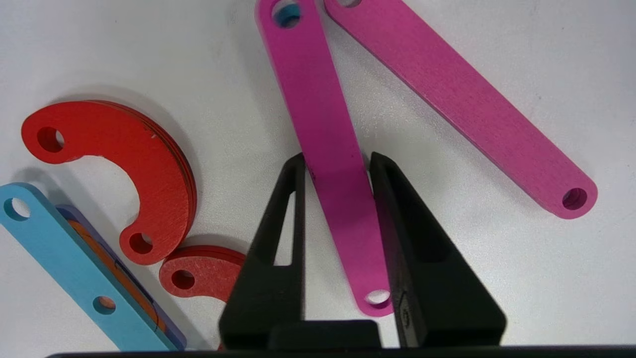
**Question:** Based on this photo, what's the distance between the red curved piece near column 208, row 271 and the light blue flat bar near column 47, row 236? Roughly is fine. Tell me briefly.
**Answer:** 6 cm

